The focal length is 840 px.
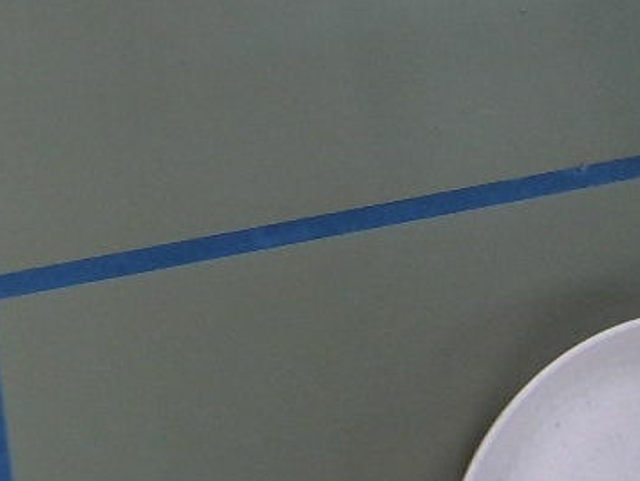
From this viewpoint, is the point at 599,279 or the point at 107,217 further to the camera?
the point at 599,279

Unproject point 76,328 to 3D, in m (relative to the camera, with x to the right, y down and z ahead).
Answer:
(-0.088, 0.032, 0.299)

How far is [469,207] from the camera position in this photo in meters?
0.345

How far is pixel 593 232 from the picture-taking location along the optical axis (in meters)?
0.357

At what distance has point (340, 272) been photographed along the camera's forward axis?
1.075ft

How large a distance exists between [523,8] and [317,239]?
13.3 centimetres

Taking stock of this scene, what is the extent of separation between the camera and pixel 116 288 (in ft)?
0.998

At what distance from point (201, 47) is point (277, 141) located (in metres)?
0.047

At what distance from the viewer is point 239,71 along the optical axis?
32.3 centimetres

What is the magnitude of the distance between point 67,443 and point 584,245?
0.217 meters

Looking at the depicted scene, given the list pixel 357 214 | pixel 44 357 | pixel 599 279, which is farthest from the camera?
pixel 599 279

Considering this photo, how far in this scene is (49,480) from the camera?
29.4 centimetres

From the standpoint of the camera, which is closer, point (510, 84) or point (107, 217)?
point (107, 217)

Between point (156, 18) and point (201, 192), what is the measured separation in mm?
70

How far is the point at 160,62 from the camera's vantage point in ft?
1.034

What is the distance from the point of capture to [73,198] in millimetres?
303

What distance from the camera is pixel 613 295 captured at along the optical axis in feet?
1.170

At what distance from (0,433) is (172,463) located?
0.062 metres

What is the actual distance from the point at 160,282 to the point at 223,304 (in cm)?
2.5

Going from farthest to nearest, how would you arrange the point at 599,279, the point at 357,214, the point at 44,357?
the point at 599,279, the point at 357,214, the point at 44,357

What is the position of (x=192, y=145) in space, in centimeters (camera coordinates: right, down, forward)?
(-4.8, -3.6, 31.6)

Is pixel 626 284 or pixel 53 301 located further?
pixel 626 284

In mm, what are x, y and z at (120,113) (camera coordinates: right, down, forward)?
(-75, -48, 310)
